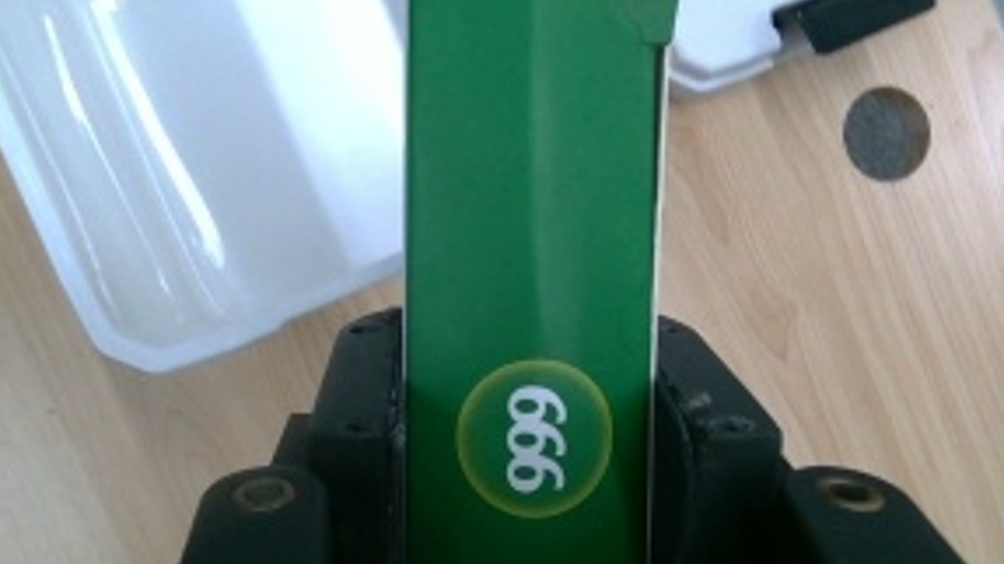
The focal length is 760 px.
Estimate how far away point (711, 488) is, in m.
0.077
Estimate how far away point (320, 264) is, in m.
0.357
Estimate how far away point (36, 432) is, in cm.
34.4
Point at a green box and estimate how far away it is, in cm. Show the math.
Location: (536, 43)
Edges: (406, 362), (651, 367)
Apparent size = √((651 - 406)² + (367 - 362)²) = 245 px
Real size ≈ 2.7 cm
Distance = focal length · real size / apparent size = 760 · 2.7 / 245 = 8.4 cm
